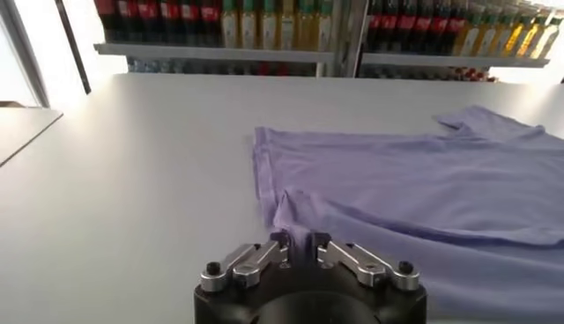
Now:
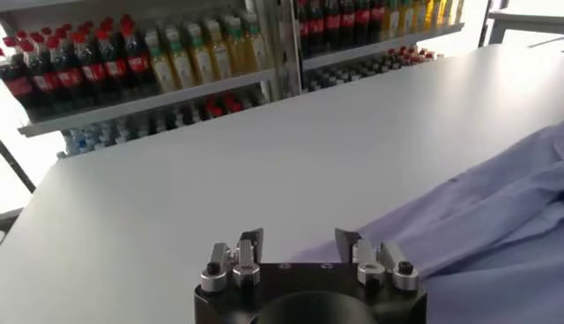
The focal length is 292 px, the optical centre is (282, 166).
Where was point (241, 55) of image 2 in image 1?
[306, 31]
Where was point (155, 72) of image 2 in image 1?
[222, 25]
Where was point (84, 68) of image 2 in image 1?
[161, 4]
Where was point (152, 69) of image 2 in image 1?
[220, 22]
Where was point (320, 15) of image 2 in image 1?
[395, 12]
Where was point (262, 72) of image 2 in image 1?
[321, 53]
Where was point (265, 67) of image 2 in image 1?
[326, 49]
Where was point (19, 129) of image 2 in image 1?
[95, 45]
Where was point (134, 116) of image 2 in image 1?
[192, 63]
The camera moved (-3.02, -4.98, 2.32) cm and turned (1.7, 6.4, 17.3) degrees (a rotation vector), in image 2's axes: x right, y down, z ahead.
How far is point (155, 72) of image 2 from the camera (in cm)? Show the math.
In image 1: (222, 25)
Lens distortion: small
Without the rotation = (222, 25) rotated by (-1.7, -6.4, -17.3) degrees = (149, 60)
Parallax in y = 60 - 72 = -12 px
Pixels from centre = 60 - 166 = -106 px
Depth = (focal length * move down - pixels from centre * move ahead) / parallax = (292 * (-4.98) - (-106) * 2.32) / (-12) = (-1454.16 - (-245.92)) / (-12) = -1208.24 / (-12) = 100.7 cm
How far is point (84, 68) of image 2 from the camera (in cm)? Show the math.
In image 1: (161, 4)
Lens distortion: small
Without the rotation = (161, 4) rotated by (-1.7, -6.4, -17.3) degrees = (79, 55)
Parallax in y = 55 - 68 = -13 px
Pixels from centre = 55 - 166 = -111 px
Depth = (focal length * move down - pixels from centre * move ahead) / parallax = (292 * (-4.98) - (-111) * 2.32) / (-13) = (-1454.16 - (-257.52)) / (-13) = -1196.64 / (-13) = 92.0 cm
